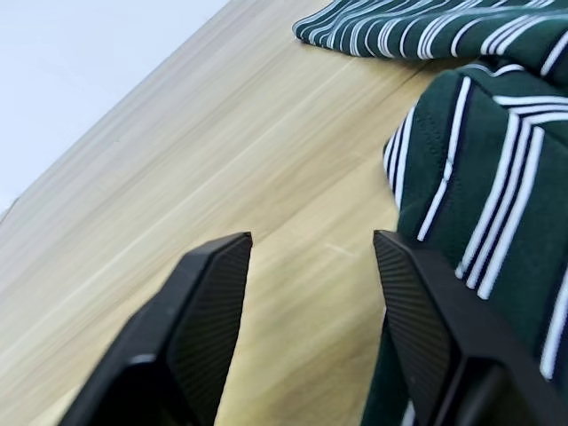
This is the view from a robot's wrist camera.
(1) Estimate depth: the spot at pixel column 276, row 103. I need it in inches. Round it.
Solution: 9 inches.
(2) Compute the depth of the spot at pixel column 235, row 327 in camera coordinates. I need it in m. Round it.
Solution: 0.08 metres.
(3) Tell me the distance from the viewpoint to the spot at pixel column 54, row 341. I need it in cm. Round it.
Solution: 19 centimetres.
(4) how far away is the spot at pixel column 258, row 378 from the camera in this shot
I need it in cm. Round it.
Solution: 11 centimetres.
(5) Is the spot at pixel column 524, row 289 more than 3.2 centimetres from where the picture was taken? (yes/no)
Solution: Yes.
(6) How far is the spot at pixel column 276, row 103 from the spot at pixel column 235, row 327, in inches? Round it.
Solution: 8 inches.
